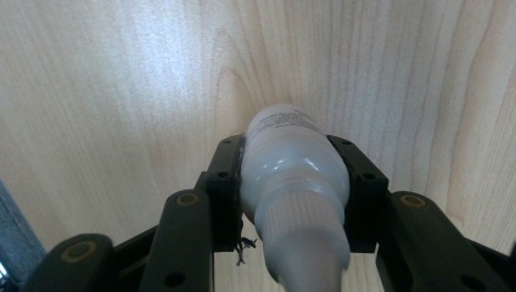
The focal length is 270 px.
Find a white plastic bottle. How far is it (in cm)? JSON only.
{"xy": [295, 190], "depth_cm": 6.6}
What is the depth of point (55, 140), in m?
0.129
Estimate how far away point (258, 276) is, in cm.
17.7
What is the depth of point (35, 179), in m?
0.138
